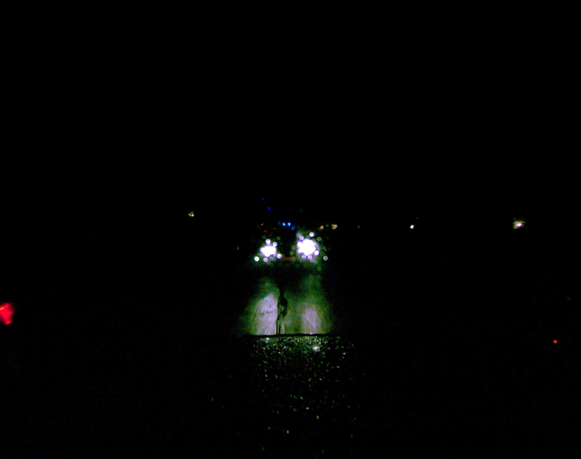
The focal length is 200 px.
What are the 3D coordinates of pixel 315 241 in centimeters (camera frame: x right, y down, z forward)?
(288, 122, 2501)

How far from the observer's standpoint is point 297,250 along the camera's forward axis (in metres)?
7.43

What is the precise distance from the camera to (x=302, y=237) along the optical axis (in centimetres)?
911

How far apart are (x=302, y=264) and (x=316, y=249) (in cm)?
894

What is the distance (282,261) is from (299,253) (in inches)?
27.6

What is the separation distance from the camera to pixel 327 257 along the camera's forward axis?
11254 mm

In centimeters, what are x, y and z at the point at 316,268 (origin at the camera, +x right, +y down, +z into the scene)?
(103, 152, 854)

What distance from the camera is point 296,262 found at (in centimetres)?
730

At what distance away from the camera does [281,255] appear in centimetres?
742

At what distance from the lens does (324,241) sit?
26031mm

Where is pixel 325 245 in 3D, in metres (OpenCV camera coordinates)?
(3.25, 1.29, 19.67)

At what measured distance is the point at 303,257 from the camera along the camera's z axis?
7.89m

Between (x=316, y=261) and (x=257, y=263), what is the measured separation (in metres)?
2.95

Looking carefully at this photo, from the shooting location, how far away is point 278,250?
24.3ft

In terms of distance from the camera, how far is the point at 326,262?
9.83m
